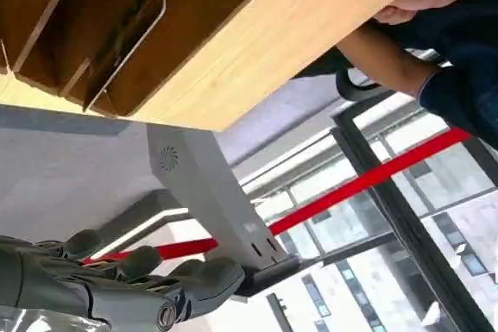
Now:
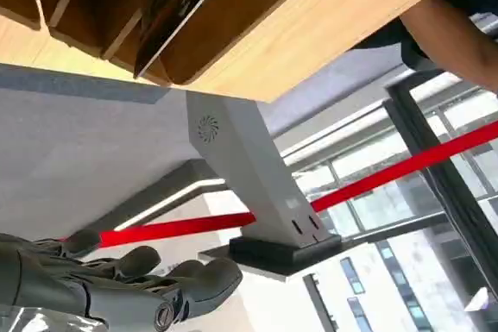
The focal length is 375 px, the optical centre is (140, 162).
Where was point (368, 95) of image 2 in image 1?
[316, 124]
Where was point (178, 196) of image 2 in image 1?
[145, 226]
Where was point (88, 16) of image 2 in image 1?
[46, 62]
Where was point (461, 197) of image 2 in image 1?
[405, 215]
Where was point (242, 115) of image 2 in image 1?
[199, 144]
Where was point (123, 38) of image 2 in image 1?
[76, 79]
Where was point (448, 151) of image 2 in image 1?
[389, 170]
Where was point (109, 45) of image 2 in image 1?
[64, 85]
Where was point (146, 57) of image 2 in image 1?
[93, 93]
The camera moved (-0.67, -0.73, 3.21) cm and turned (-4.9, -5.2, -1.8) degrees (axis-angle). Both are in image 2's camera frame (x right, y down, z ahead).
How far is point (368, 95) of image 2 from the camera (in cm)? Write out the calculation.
Match in image 1: (316, 124)
Lens distortion: small
With the camera's turn undone = (316, 124) rotated by (4.9, 5.2, 1.8) degrees = (364, 95)
Shift in x = 364 − 368 = -4 px, too small to triangulate
Depth ≈ 248.6 cm
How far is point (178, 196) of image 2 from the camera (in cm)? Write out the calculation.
Match in image 1: (145, 226)
Lens distortion: small
With the camera's turn undone = (145, 226) rotated by (4.9, 5.2, 1.8) degrees = (177, 194)
Shift in y = 194 − 196 = -2 px, too small to triangulate
Depth ≈ 319.6 cm
